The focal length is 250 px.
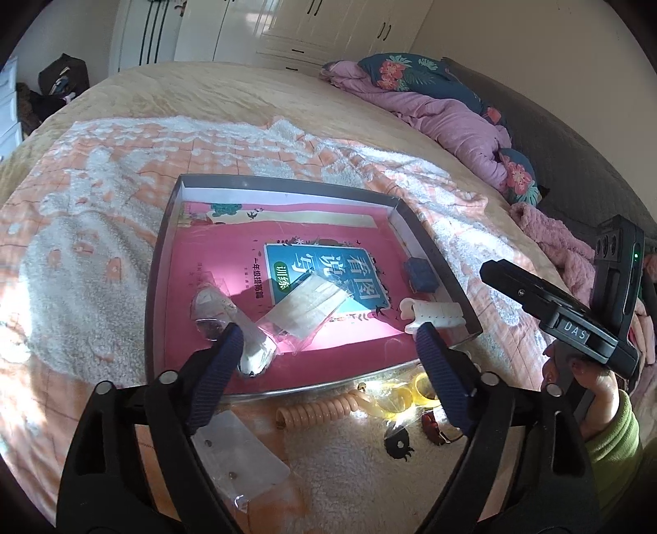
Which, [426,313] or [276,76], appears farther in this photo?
[276,76]

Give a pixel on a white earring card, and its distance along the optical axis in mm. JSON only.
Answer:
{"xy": [431, 314], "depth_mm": 221}

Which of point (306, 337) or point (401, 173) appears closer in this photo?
point (306, 337)

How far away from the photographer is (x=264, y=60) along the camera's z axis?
1824 millimetres

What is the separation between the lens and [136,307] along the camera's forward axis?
0.17 metres

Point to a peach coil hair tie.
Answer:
(320, 409)

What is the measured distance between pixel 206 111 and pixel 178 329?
20.92 inches

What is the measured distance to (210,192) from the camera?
0.865 feet

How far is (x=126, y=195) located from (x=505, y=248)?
0.67 meters

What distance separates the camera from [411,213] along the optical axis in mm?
346

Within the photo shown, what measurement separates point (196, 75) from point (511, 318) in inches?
48.89

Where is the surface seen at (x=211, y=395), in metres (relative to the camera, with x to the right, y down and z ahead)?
(-0.042, 0.048, 0.074)

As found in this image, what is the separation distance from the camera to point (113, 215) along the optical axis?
203 mm

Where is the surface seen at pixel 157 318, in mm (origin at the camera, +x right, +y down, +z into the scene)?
(-124, 41, 150)

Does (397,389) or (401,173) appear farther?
(401,173)

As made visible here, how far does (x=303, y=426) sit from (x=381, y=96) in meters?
1.48

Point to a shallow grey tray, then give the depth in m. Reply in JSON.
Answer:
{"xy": [435, 251], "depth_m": 0.307}

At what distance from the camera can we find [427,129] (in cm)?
105.6

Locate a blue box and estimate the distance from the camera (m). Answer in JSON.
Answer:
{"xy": [419, 273], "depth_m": 0.279}

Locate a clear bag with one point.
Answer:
(255, 349)

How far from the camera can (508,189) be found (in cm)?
82.4

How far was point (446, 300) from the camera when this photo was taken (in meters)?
0.28
